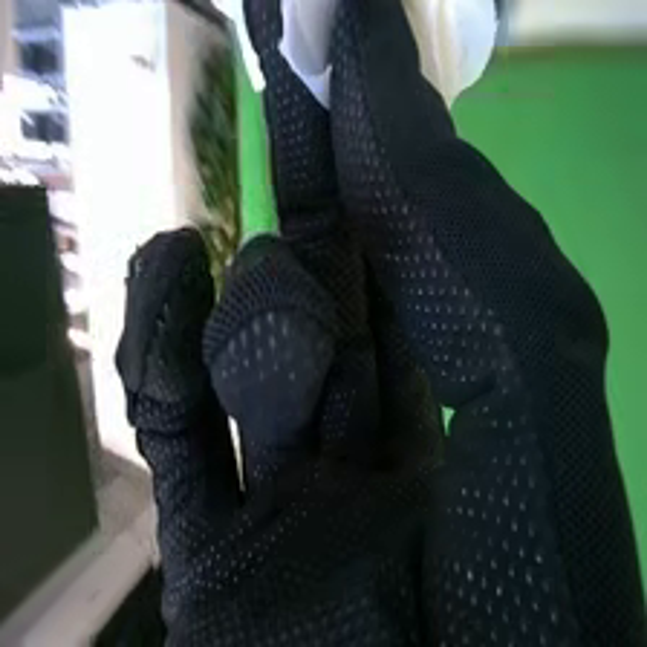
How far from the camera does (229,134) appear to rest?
252.2 centimetres

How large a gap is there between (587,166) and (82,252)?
11.066 feet

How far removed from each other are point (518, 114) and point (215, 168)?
2391 mm

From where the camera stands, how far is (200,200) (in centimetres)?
265.7

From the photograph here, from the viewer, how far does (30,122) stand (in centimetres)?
287.6

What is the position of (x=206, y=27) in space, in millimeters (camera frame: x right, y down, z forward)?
(-920, -1266, 2485)

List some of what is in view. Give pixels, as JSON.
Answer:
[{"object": "white flower", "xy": [452, 36]}]

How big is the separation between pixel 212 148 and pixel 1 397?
231.5 cm

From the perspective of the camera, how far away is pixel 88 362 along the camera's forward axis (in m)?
2.884

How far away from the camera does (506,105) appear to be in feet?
1.954

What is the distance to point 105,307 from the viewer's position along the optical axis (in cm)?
276.5

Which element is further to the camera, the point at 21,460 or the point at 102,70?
the point at 102,70

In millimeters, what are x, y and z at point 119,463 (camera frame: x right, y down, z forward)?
(-1925, 747, 3016)

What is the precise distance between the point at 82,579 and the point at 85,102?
2.090 m

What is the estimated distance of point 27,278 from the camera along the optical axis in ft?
1.567

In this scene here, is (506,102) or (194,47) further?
(194,47)

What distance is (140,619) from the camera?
2.474 m
